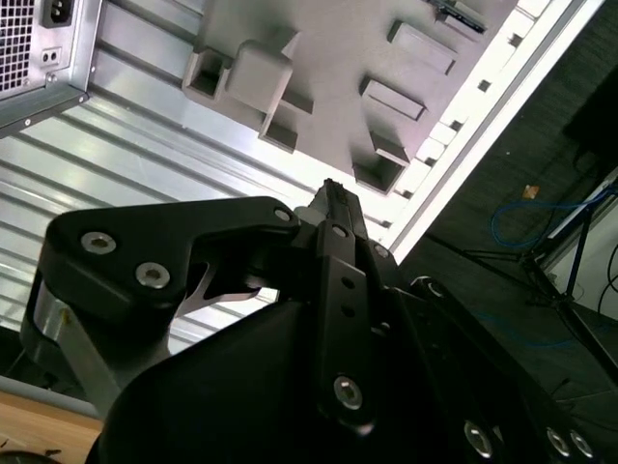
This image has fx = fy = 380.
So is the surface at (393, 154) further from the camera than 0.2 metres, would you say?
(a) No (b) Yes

b

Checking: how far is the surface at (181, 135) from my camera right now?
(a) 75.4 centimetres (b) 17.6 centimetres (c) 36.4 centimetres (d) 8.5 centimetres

c

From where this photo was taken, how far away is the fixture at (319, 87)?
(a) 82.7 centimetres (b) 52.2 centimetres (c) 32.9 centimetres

c

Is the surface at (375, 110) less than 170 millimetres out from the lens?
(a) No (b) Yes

a

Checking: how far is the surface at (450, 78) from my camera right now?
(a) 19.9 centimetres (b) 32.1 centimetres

b

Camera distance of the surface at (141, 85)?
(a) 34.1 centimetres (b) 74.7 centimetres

a

